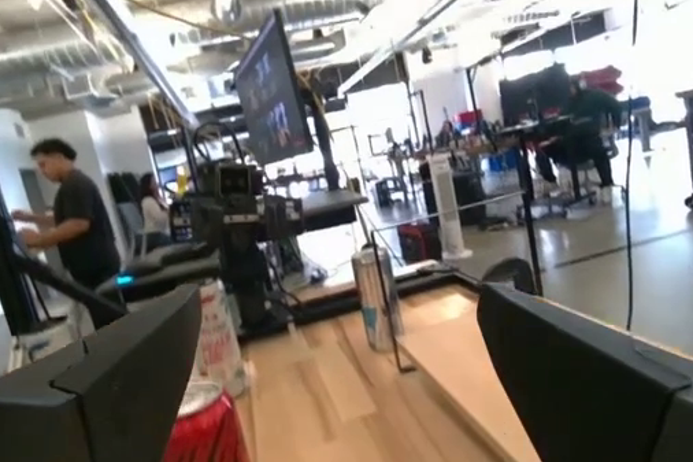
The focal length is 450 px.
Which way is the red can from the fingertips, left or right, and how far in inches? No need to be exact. left 3 inches
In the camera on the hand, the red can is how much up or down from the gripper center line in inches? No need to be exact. down 8 inches
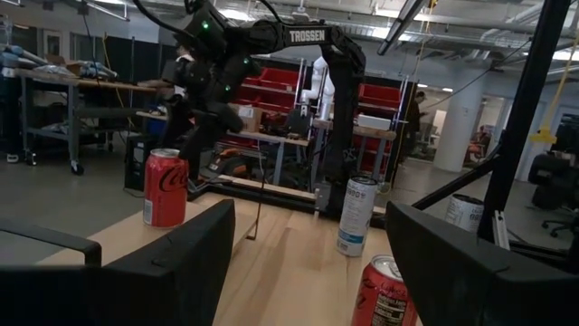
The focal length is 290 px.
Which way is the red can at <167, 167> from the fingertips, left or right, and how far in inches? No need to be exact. left 8 inches
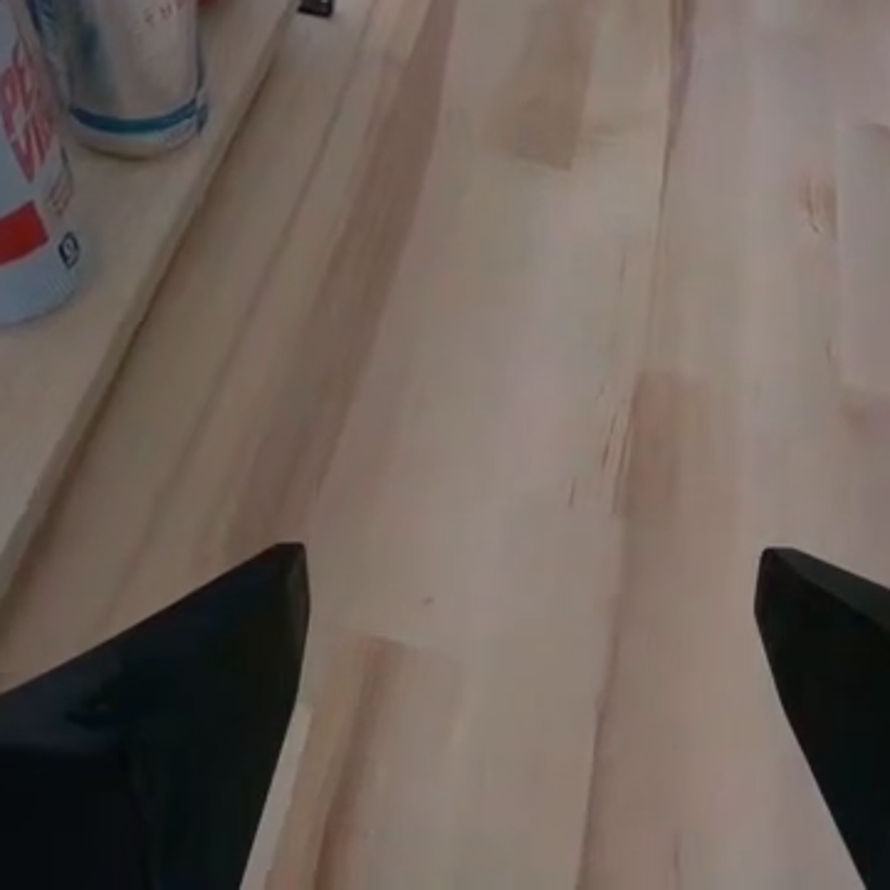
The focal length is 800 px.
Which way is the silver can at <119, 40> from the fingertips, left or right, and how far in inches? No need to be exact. left 5 inches
